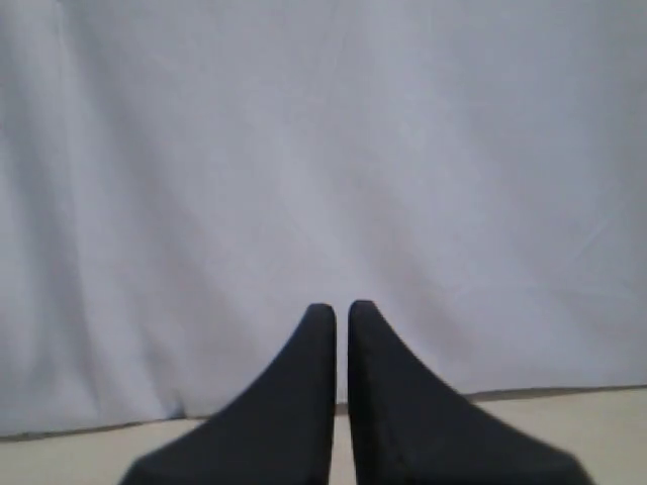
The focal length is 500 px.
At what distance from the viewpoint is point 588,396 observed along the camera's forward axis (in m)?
0.71

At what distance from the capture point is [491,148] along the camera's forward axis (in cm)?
66.1

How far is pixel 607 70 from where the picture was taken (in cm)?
63.3

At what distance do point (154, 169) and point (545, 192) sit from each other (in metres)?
0.53

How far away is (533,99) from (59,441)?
84.9cm

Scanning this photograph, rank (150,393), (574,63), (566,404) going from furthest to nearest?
(150,393) > (566,404) > (574,63)

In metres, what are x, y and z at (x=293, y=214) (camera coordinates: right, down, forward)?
(-0.040, -0.012, 0.698)

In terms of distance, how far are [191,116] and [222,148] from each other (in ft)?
0.19

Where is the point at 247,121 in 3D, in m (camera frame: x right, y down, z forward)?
(-0.101, -0.137, 0.673)

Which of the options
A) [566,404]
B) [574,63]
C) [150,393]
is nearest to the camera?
[574,63]

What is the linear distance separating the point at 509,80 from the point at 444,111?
0.09 metres

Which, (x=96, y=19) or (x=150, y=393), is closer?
(x=96, y=19)

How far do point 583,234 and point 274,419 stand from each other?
71.1 centimetres

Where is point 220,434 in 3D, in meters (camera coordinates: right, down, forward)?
(-0.013, 0.027, 0.063)

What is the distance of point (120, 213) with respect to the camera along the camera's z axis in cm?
71.8

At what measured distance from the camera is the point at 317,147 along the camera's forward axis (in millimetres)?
675

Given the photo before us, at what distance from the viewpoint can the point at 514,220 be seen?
68.1 centimetres

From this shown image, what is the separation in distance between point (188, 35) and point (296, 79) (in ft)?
0.49

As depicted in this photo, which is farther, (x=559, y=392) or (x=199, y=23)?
(x=559, y=392)

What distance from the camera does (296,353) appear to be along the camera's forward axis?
9.0 cm

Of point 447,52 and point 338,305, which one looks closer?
point 447,52

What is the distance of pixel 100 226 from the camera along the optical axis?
72.5 centimetres

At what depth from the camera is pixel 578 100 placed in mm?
641
